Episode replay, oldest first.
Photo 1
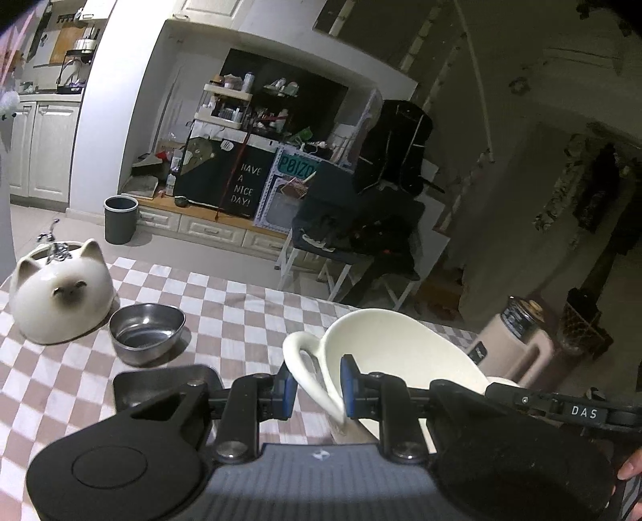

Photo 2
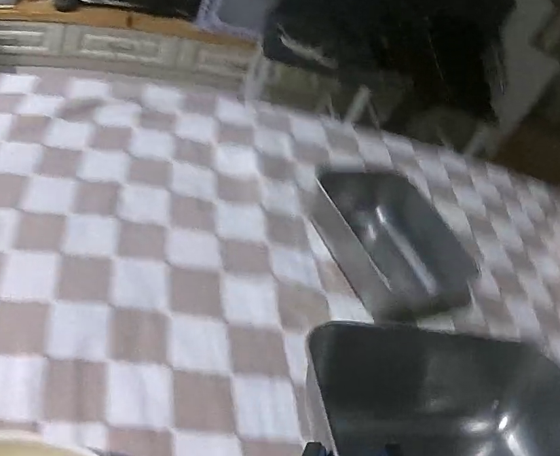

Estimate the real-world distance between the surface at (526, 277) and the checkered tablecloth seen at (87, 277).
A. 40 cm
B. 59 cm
A.

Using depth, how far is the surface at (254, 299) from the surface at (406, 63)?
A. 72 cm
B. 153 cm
B.

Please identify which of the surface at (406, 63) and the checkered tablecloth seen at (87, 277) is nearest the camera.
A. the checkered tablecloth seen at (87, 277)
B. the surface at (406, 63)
A.

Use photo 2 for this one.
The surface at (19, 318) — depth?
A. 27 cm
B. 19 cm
A.

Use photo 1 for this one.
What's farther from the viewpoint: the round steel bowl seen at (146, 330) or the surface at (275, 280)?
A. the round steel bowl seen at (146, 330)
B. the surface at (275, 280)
B.

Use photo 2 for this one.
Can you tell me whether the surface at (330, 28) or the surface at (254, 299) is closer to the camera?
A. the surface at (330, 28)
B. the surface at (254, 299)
B.

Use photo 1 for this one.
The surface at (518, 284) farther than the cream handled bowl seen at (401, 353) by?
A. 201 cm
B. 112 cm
A.

